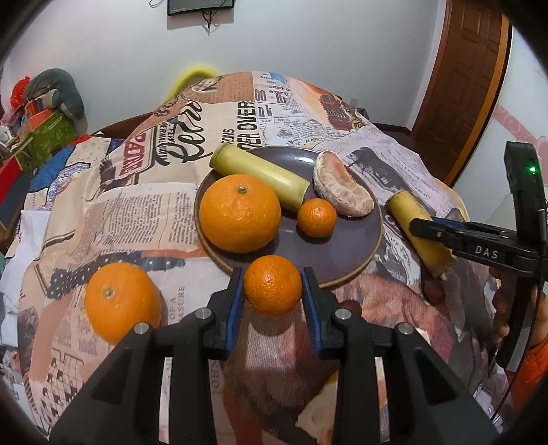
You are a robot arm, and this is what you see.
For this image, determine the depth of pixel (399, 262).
180 millimetres
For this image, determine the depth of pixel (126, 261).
150 millimetres
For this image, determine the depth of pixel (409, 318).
142 millimetres
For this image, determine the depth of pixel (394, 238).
201 millimetres
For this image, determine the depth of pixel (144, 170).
235 millimetres
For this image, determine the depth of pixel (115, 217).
180 millimetres
